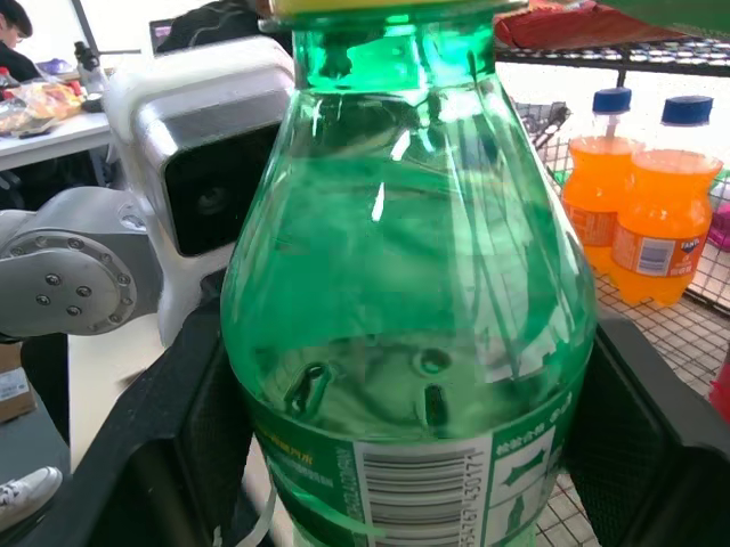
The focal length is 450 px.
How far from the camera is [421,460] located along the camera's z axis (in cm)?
5.6

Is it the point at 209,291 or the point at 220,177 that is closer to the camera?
the point at 220,177

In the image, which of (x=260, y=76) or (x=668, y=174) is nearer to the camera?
(x=260, y=76)

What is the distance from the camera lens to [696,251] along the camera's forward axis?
1.113 ft

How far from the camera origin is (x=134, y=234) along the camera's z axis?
18.3 centimetres

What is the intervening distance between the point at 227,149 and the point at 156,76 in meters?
0.02

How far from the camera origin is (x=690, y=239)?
0.33 m

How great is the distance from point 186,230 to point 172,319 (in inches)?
1.73

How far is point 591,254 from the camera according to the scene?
15.79 inches

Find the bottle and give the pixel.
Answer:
(411, 343)

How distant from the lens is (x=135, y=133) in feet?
0.33

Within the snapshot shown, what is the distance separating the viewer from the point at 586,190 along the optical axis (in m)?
0.38

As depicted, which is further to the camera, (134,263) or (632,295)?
(632,295)

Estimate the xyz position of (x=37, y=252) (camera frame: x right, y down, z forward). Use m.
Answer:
(-0.128, -0.007, 0.178)

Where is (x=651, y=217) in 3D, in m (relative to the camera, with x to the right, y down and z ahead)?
(0.218, -0.040, 0.333)

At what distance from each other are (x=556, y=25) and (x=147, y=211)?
0.640 ft

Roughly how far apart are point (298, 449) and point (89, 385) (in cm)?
38.4

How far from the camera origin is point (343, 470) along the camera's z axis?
5.9 cm
